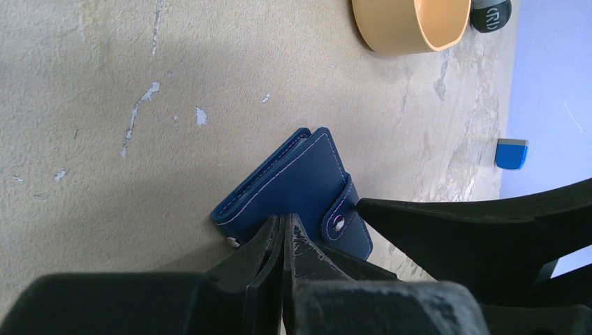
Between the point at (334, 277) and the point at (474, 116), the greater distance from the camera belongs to the point at (474, 116).
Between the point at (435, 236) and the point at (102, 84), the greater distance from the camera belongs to the point at (435, 236).
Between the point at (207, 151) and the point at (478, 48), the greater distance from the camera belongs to the point at (478, 48).
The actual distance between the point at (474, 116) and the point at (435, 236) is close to 327 millimeters.
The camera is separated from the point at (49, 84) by 91 millimeters.
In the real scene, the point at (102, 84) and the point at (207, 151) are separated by 46 millimeters, point to point.
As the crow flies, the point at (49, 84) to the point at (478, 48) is 447 millimeters.
